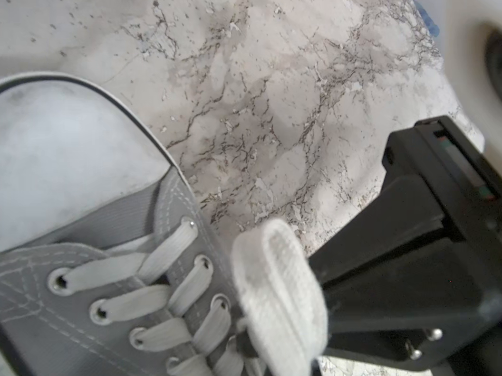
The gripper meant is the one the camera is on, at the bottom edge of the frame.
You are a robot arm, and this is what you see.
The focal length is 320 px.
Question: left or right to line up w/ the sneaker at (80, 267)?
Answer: left

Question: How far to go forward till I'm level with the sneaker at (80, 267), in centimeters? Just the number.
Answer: 2.2

